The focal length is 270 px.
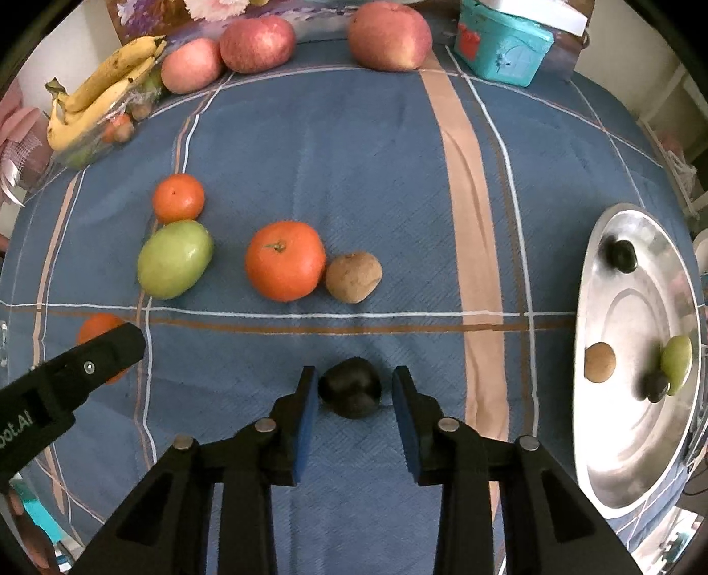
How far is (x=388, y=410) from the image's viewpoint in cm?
12.6

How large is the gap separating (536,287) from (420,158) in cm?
10.7

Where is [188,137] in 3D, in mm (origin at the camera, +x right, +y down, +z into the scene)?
(-141, -132, 178)

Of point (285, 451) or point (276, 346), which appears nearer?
point (285, 451)

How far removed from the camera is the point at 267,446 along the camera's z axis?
0.068 metres

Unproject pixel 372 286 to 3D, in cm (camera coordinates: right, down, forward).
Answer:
(0.9, -0.1, 12.9)

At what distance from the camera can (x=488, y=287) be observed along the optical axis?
0.459 ft

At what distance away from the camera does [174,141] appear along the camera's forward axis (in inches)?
7.09

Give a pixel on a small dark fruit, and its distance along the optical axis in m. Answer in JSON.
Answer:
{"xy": [350, 388], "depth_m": 0.116}

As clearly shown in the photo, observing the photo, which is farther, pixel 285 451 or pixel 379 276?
pixel 379 276

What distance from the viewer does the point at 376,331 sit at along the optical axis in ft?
0.450

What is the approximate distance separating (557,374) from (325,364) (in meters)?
0.138

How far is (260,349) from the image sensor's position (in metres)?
0.137

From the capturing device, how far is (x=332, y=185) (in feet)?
0.515

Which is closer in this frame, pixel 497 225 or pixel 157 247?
pixel 157 247

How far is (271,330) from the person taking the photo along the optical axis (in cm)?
13.9

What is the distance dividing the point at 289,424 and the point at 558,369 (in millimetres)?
152

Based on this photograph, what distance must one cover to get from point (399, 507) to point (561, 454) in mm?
109
